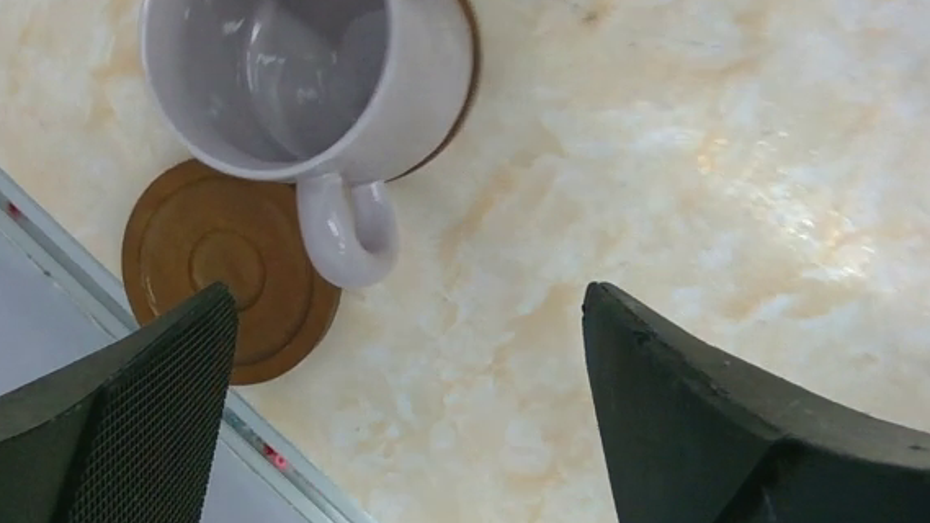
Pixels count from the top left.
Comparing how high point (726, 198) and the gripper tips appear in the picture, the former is higher.
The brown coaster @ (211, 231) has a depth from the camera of 0.331 m.
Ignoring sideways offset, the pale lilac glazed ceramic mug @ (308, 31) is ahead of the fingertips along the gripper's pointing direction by 0.175 m.
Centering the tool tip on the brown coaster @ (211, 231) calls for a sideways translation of 0.093 m to the left.
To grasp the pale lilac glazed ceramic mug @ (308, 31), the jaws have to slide left.
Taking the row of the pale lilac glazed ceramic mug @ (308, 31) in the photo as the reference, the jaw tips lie below it.
